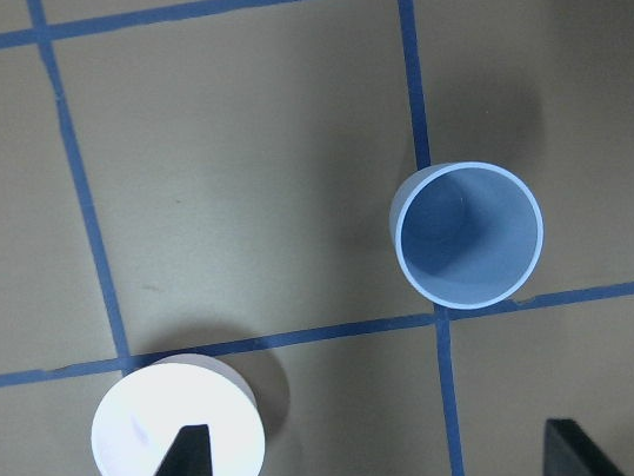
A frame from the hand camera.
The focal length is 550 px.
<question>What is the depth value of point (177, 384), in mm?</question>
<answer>411 mm</answer>
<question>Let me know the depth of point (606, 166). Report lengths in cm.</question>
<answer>38 cm</answer>
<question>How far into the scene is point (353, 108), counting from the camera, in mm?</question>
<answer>374 mm</answer>
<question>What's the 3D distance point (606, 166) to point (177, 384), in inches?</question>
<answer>14 in</answer>
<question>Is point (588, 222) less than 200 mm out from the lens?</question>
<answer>Nope</answer>
